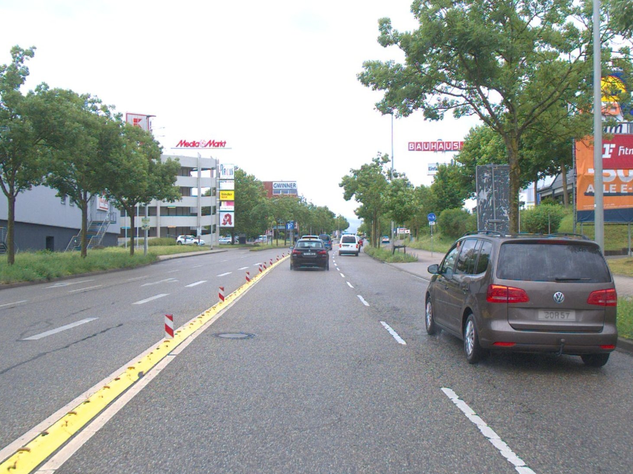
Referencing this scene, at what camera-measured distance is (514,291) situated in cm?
770

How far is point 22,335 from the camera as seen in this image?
11686 millimetres

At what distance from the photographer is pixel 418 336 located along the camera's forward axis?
37.0 ft

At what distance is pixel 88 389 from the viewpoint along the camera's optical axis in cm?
705

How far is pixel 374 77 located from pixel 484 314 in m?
12.9

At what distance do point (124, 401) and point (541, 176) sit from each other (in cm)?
5705

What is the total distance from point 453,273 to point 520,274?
8.68 feet

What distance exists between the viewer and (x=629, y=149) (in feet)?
88.9

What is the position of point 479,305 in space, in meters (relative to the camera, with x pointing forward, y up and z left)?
(8.83, -0.82, -2.04)

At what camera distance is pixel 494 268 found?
825 cm

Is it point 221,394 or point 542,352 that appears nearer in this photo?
point 221,394

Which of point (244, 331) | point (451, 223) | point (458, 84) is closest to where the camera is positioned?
point (244, 331)

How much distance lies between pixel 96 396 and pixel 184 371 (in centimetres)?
156

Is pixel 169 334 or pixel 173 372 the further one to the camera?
pixel 169 334

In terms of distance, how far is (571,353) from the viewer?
24.8 feet

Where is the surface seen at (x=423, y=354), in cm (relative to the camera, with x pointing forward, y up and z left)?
(938, -150, -143)

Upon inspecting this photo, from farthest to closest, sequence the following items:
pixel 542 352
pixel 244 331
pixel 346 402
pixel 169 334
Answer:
pixel 244 331 → pixel 169 334 → pixel 542 352 → pixel 346 402

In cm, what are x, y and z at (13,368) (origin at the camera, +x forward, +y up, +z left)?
(854, -153, 369)

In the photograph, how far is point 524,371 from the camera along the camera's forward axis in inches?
317

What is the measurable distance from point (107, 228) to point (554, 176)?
48726 millimetres

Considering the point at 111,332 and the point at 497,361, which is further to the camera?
the point at 111,332

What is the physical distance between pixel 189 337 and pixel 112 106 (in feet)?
96.9

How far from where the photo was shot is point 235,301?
16962 mm
